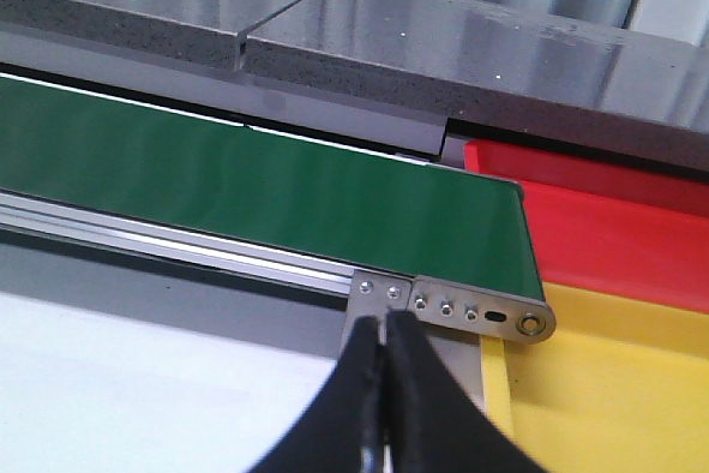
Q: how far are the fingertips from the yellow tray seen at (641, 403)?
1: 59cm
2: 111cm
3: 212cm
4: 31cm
4
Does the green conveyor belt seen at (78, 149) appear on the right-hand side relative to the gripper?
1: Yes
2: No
2
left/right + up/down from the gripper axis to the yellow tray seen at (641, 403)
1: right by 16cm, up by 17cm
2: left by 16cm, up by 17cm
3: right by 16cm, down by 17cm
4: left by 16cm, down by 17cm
3
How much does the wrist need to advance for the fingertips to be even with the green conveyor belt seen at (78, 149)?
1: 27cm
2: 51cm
1
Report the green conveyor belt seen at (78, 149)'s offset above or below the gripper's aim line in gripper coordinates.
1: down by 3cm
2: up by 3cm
1
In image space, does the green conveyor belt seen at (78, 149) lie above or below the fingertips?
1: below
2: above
2
